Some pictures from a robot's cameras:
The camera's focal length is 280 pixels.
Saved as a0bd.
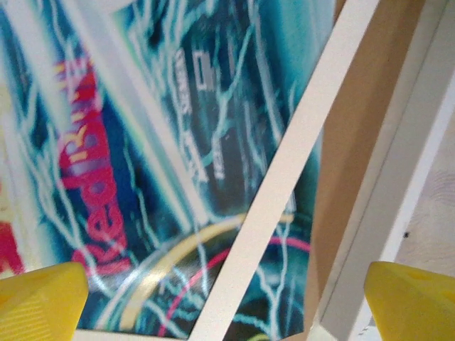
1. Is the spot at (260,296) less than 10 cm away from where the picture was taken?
No.
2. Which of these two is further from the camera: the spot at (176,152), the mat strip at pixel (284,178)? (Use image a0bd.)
The mat strip at pixel (284,178).
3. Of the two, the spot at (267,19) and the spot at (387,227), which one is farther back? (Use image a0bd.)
The spot at (387,227).
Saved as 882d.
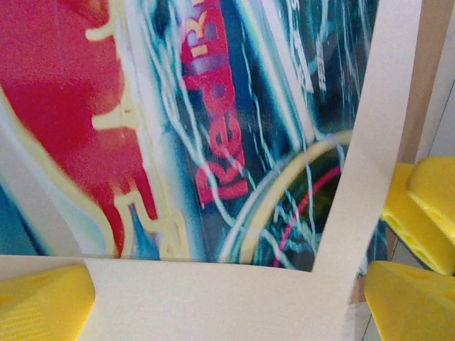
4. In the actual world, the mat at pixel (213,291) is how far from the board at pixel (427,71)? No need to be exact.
21 cm.
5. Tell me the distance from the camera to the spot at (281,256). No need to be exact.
14 cm.
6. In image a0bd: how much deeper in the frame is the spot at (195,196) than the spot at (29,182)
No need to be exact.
4 cm.
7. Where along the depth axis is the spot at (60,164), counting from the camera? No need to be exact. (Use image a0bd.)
12 cm.
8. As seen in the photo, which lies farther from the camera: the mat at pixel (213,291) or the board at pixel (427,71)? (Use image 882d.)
The board.
